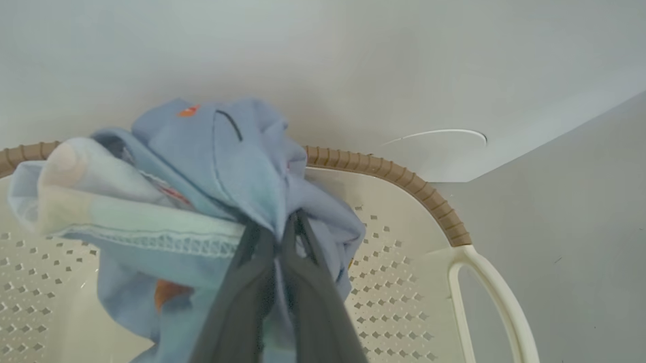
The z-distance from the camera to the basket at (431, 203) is 213 millimetres.
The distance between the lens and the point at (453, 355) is 212 millimetres.
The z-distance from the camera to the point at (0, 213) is 157 millimetres.
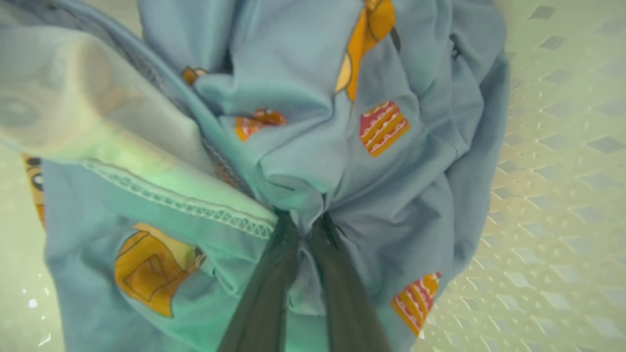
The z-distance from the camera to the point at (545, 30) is 121 millimetres.
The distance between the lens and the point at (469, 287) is 181 millimetres.
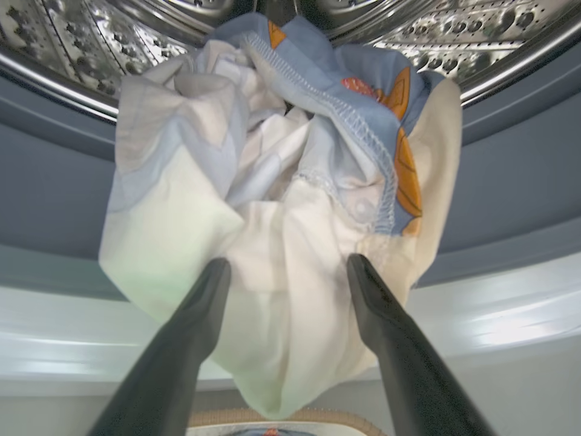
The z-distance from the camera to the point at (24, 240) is 104 millimetres.
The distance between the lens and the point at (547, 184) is 103 millimetres.
